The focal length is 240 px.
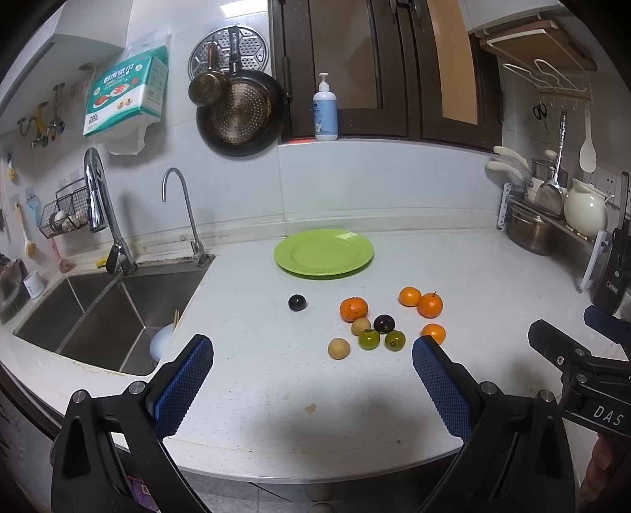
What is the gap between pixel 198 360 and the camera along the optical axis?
3.54 inches

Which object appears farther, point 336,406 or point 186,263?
point 186,263

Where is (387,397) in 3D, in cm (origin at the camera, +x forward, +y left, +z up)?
(24.1, -8.6, -14.9)

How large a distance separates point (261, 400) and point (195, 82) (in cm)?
59.5

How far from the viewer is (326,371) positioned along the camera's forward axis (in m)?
0.28

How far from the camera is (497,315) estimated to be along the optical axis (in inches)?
12.84

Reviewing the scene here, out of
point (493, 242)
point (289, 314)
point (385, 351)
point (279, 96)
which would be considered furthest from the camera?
point (493, 242)

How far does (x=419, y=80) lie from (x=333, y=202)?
47.3cm

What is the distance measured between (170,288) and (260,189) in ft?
1.19

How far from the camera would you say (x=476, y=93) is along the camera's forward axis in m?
0.51

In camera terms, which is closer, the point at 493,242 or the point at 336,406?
the point at 336,406

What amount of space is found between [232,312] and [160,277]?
0.33 m

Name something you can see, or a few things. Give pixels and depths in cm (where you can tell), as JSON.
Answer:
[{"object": "green plate", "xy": [323, 253], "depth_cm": 54.8}, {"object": "steel sink", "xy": [103, 316]}]

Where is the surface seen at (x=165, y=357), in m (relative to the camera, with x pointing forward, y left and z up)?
(0.301, 0.223, -0.136)

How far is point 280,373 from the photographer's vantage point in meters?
0.28

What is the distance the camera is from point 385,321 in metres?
0.32

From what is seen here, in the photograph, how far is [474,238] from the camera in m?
0.59

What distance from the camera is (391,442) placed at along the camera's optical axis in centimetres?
19.1
